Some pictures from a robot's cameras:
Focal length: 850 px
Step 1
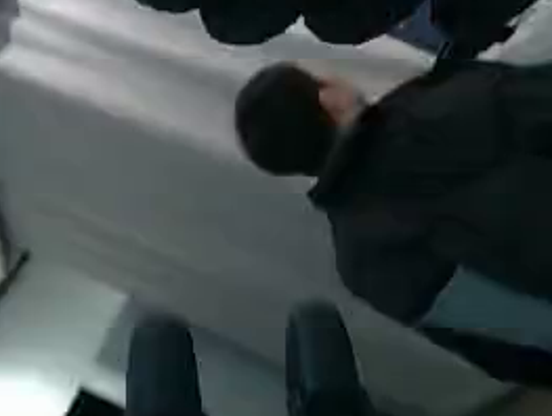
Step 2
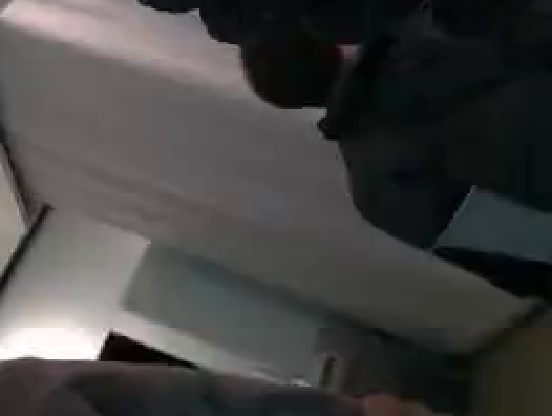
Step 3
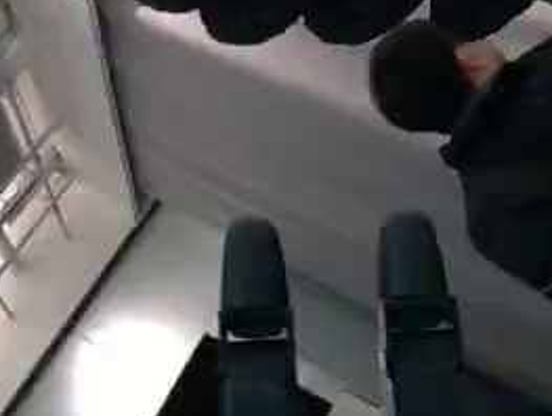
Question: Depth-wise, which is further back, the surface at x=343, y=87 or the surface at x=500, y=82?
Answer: The surface at x=343, y=87

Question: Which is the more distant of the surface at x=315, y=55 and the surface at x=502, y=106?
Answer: The surface at x=315, y=55

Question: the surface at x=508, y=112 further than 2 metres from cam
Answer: No

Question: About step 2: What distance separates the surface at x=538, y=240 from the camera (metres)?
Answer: 1.33 metres

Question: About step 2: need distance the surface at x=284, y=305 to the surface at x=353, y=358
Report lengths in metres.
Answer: 0.45 metres

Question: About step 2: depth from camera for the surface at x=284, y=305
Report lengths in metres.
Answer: 4.57 metres

